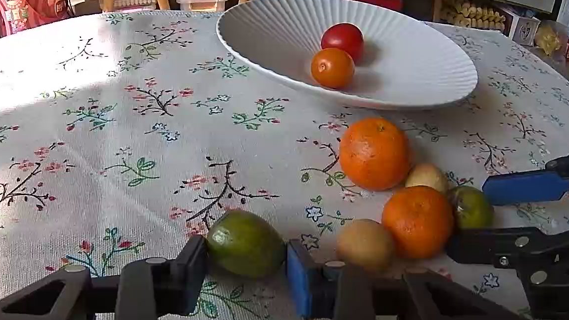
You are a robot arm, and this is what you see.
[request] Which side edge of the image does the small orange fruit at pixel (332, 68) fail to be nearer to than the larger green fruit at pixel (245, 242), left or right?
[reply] left
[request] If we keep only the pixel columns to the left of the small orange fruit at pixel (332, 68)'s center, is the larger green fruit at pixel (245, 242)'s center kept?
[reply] yes
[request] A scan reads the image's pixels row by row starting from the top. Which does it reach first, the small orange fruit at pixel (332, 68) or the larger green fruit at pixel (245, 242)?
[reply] the small orange fruit
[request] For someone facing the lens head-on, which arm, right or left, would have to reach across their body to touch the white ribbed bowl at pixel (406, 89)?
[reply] right
